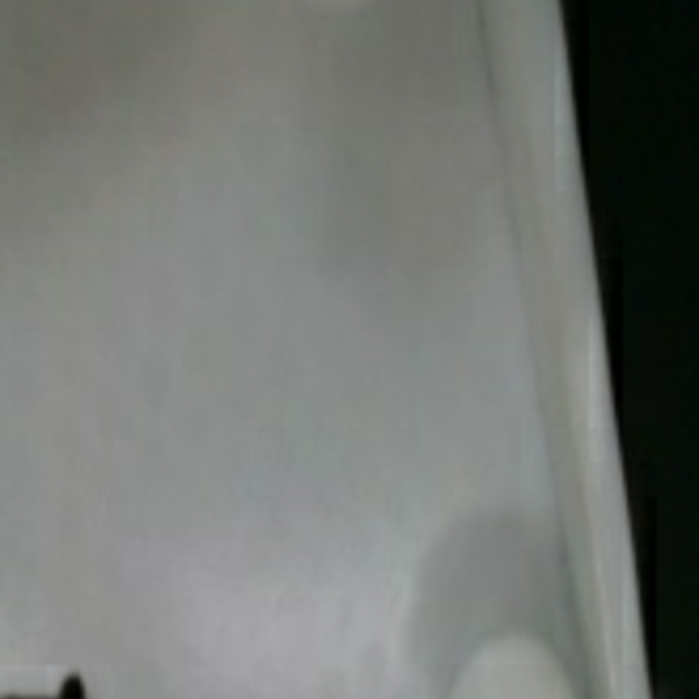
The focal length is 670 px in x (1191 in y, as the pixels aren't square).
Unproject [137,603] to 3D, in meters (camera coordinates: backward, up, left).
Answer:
(-0.147, -0.032, 0.047)

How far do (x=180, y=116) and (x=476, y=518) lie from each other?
81 mm

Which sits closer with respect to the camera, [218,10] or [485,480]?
[218,10]

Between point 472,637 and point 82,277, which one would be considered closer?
point 82,277

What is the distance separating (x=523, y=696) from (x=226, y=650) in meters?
0.069

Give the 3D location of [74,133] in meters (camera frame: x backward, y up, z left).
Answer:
(-0.132, 0.024, 0.055)

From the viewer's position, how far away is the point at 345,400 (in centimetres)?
14.6

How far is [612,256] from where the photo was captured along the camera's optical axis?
0.144 meters

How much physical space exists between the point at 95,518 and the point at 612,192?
116 mm

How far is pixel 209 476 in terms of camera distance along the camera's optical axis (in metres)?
0.146

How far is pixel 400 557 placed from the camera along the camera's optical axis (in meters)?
0.153

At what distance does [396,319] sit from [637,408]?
5.5cm

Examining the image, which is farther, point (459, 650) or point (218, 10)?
point (459, 650)

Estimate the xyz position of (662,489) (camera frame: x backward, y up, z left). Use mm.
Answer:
(-154, -18, -71)

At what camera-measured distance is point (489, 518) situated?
0.500 feet

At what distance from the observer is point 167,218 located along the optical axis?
0.448 ft

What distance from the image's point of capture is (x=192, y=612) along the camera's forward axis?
0.149 metres

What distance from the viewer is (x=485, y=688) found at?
0.514ft

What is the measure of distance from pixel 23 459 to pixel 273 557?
55 millimetres

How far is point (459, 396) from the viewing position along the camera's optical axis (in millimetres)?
147

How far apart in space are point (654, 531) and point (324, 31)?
0.098m
